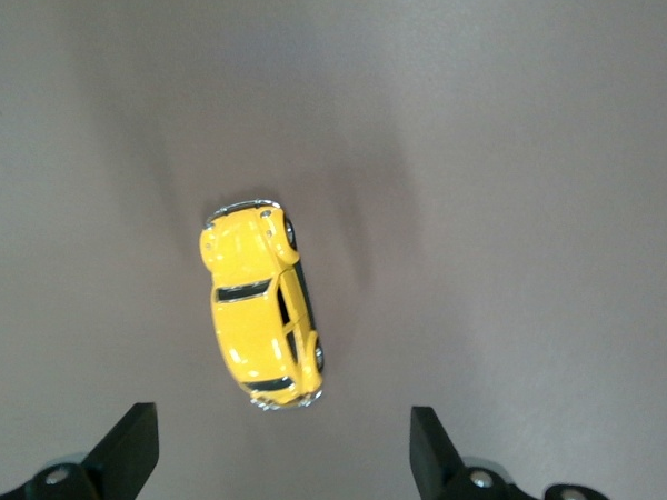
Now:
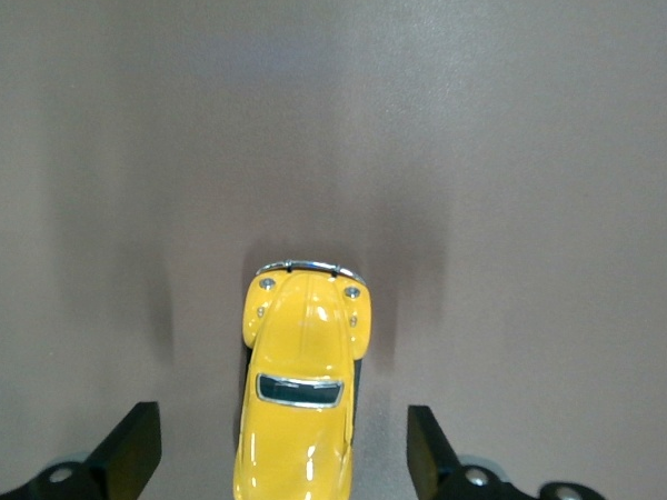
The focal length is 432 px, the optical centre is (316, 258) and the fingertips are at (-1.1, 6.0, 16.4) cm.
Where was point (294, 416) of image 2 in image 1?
[243, 307]
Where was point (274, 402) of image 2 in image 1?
[228, 302]
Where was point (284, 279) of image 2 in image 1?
[220, 220]
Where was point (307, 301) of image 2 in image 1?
[236, 229]
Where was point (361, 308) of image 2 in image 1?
[274, 223]
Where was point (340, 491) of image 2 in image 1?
[297, 356]
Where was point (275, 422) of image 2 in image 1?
[232, 316]
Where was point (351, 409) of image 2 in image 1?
[292, 297]
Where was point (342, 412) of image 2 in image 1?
[276, 297]
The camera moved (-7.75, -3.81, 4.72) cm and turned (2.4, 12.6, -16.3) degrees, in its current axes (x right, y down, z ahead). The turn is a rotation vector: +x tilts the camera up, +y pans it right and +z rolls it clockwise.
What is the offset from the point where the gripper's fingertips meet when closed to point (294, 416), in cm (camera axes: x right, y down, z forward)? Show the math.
Match in image 1: (243, 307)
Lens distortion: small
Corrected for the turn = (243, 307) rotated by (-2.4, -12.6, 16.3) degrees = (126, 291)
Shift in x = 126 - 294 = -168 px
Pixels from centre = 126 - 316 = -190 px
Depth = (focal length * move right - pixels from centre * move ahead) / shift = (432 * (-7.75) - (-190) * 4.72) / (-168) = (-3348 - (-896.8)) / (-168) = -2451.2 / (-168) = 14.6 cm
Right of the camera = (x - centre x) * depth / focal length = (294 - 316) * 14.6 / 432 = -0.7 cm
Down from the camera = (y - centre y) * depth / focal length = (416 - 258) * 14.6 / 432 = 5.3 cm
From the fingertips = (right, down, depth) - fingertips = (-0.7, 5.3, 14.6) - (-1.1, 6.0, 16.4) = (0.4, -0.7, -1.8) cm
Between the fingers? yes
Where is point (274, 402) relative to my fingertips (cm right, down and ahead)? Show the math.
Match in image 1: (228, 302)
Lens distortion: small
Corrected for the turn = (228, 302) rotated by (-2.4, -12.6, 16.3) degrees = (111, 281)
Shift in x = 111 - 274 = -163 px
Pixels from centre = 111 - 316 = -205 px
Depth = (focal length * move right - pixels from centre * move ahead) / shift = (432 * (-7.75) - (-205) * 4.72) / (-163) = (-3348 - (-967.6)) / (-163) = -2380.4 / (-163) = 14.6 cm
Right of the camera = (x - centre x) * depth / focal length = (274 - 316) * 14.6 / 432 = -1.4 cm
Down from the camera = (y - centre y) * depth / focal length = (402 - 258) * 14.6 / 432 = 4.9 cm
From the fingertips = (right, down, depth) - fingertips = (-1.4, 4.9, 14.6) - (-1.1, 6.0, 16.4) = (-0.3, -1.1, -1.8) cm
Between the fingers? maybe
